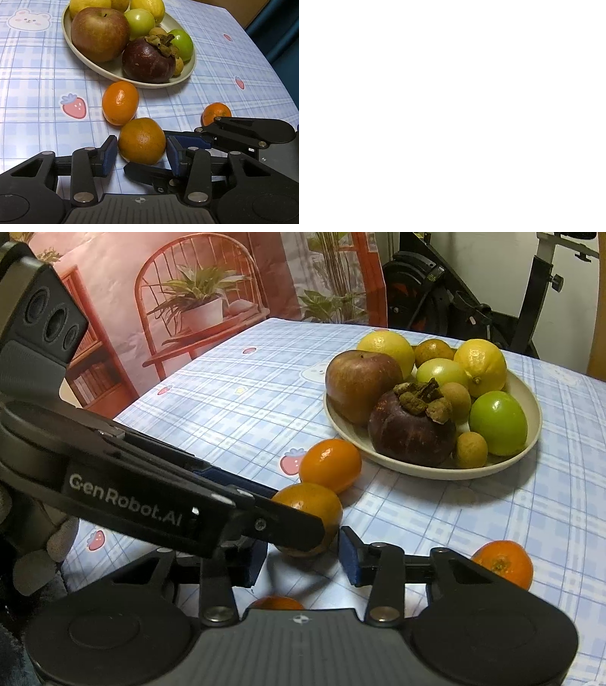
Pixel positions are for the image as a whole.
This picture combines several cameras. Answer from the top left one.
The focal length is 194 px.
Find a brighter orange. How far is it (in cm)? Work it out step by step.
Pixel: (120, 102)
Opposite edges: (118, 126), (122, 81)
Span in the image = √((122 − 118)² + (126 − 81)²) = 45 px
Physical span ≈ 4.1 cm
Depth = focal length × physical span ÷ span in the image = 194 × 4.1 ÷ 45 = 17.7 cm
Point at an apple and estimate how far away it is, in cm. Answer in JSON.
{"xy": [99, 33], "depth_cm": 17.5}
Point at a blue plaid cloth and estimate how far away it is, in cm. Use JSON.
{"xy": [2, 75], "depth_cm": 16.6}
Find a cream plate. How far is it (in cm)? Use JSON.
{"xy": [97, 68], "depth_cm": 18.5}
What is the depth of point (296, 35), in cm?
45.5
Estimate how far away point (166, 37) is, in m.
0.20
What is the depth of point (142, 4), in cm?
25.9
